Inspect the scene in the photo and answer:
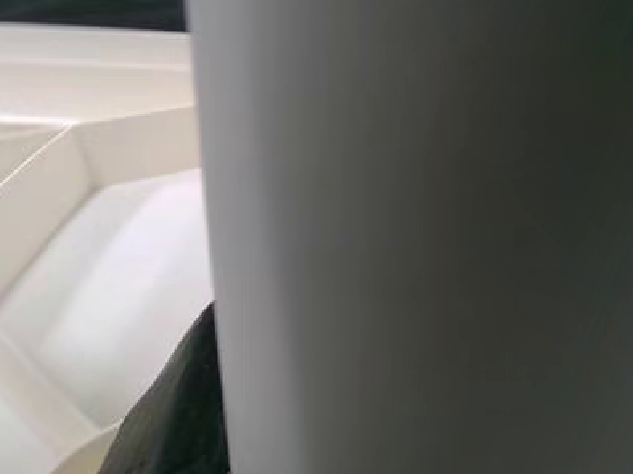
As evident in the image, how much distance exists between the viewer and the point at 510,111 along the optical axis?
4.2 centimetres

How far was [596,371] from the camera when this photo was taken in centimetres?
5.0

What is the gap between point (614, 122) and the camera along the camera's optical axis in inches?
1.63

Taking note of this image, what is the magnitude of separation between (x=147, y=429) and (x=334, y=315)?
2.7cm

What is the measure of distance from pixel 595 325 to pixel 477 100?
0.064 ft

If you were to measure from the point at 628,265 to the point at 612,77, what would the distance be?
0.046 ft

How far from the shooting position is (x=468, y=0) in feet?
0.13

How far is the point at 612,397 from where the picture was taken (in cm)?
5.0

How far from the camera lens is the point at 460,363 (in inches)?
2.00

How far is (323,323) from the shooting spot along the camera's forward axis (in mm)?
53

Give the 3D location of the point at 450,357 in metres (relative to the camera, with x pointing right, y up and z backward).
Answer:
(0.010, -0.009, -0.051)

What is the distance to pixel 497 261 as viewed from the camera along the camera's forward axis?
1.85 inches

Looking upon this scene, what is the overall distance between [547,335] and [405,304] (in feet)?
0.04

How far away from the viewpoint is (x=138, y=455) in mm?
64

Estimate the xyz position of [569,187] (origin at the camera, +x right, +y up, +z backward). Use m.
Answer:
(0.017, 0.003, -0.044)

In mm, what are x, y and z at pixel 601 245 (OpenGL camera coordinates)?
(20, -1, -45)
